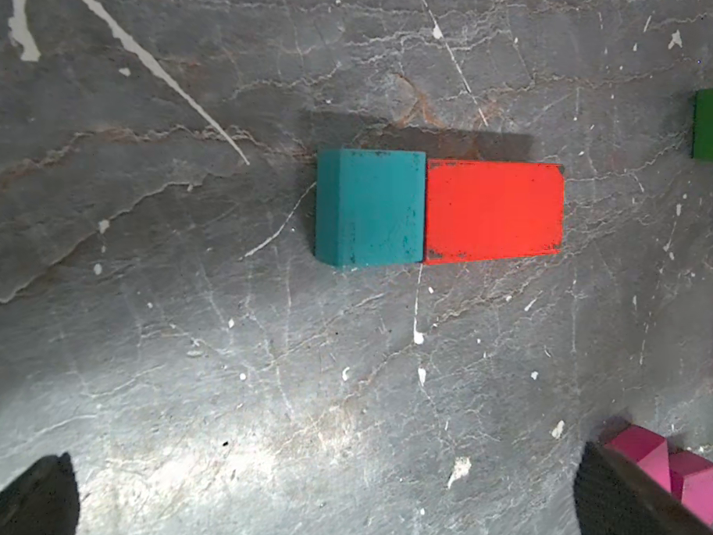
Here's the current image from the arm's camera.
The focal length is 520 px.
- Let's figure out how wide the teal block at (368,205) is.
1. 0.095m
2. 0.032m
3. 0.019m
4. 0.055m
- 2. 0.032m
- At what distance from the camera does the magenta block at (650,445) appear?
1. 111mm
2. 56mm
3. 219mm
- 3. 219mm
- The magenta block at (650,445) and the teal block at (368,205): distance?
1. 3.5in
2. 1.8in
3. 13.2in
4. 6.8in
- 4. 6.8in
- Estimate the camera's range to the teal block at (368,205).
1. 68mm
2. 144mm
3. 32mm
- 2. 144mm
